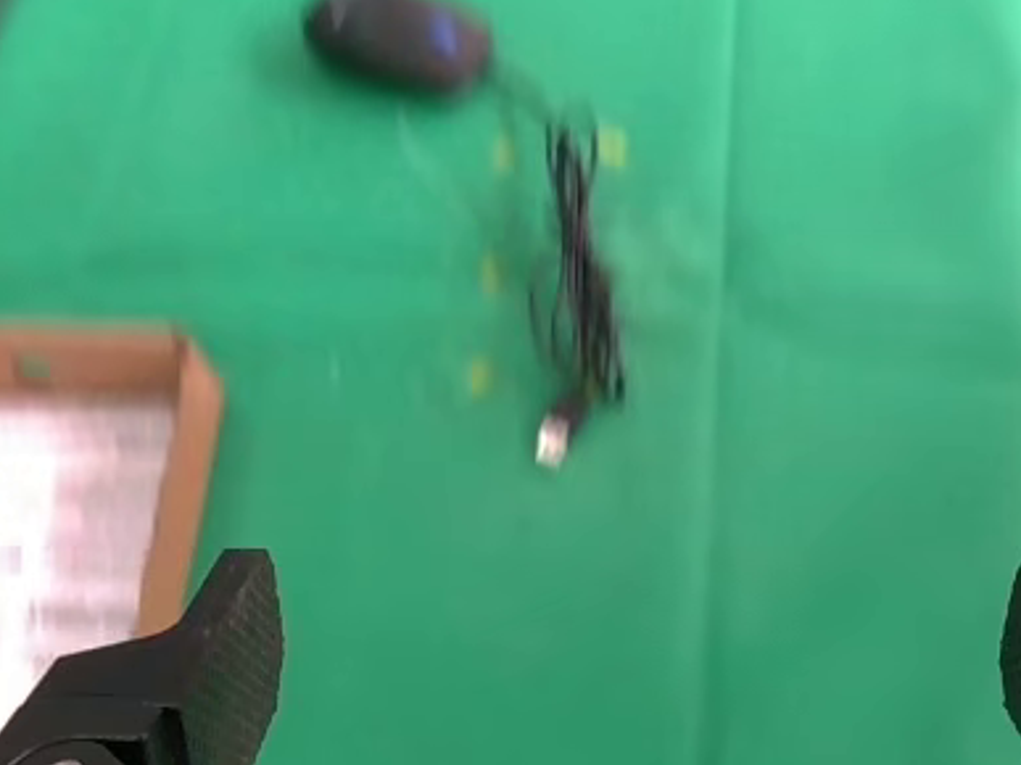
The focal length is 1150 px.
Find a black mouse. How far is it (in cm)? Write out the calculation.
Pixel: (394, 35)
Edge pixels: (312, 7), (490, 66)
Size in the image = sqrt((490 - 312)^2 + (66 - 7)^2) = 188 px
Real size ≈ 9.7 cm
Distance = focal length * real size / size in the image = 1150 * 9.7 / 188 = 59.3 cm
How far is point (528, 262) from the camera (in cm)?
55.3
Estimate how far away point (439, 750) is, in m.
0.46
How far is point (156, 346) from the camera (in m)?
0.50
